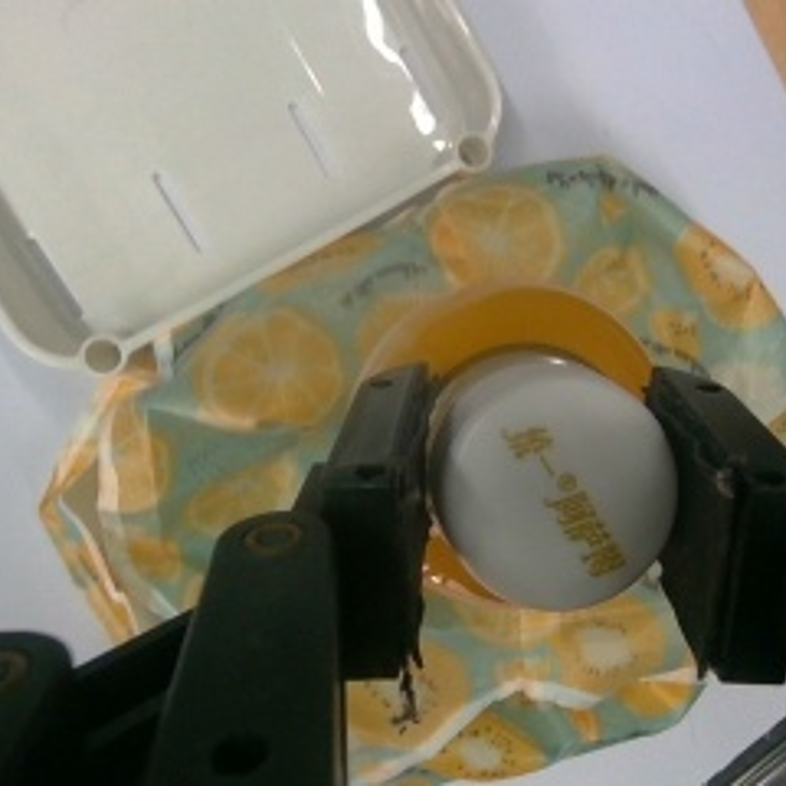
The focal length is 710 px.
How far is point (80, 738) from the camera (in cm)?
6.1
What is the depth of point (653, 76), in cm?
33.9
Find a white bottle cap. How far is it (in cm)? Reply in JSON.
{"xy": [551, 469], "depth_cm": 8.6}
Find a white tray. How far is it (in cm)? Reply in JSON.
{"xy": [139, 145], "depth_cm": 28.9}
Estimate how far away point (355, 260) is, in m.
0.253
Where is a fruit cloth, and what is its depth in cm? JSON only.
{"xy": [204, 433], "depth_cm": 24.6}
